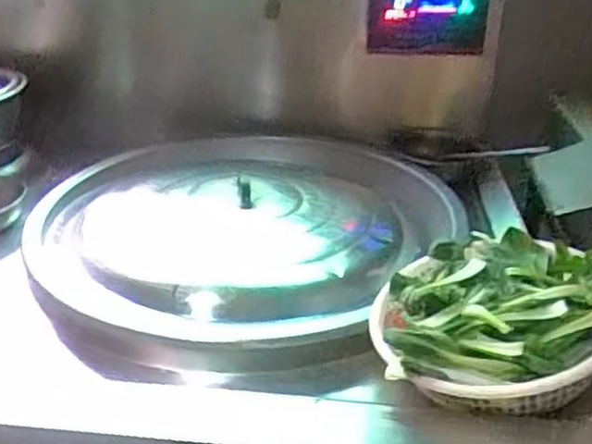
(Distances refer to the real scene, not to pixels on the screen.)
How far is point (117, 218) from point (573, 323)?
2.979 ft

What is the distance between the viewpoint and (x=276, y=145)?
59.92 inches

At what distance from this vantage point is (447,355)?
811 millimetres

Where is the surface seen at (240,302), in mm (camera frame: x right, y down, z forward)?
(-84, 121, 1022)

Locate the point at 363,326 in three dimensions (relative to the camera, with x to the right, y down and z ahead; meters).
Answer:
(0.094, 0.147, 0.963)

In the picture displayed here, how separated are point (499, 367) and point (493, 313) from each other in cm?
8.4

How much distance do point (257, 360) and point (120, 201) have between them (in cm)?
56.7

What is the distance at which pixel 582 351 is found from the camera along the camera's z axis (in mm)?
786

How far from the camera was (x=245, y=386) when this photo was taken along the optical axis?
926mm

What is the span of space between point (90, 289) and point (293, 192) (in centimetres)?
42.8

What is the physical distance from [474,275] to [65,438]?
0.565m

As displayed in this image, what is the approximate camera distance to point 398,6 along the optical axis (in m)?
1.676

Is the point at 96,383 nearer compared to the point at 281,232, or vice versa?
the point at 96,383

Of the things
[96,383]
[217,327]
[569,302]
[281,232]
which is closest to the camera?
[569,302]

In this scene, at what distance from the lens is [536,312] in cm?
84.6

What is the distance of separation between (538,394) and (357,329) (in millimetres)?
267

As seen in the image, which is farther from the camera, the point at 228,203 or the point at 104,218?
the point at 104,218

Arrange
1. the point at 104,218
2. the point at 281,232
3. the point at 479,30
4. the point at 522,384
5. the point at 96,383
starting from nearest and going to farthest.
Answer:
the point at 522,384 < the point at 96,383 < the point at 281,232 < the point at 104,218 < the point at 479,30

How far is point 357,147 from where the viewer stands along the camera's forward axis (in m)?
1.561

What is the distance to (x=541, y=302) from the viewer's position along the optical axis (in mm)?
862

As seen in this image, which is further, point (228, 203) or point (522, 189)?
point (522, 189)

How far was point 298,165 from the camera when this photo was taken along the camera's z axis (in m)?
1.503

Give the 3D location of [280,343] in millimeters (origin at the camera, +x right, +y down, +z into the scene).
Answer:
(-21, 168, 939)
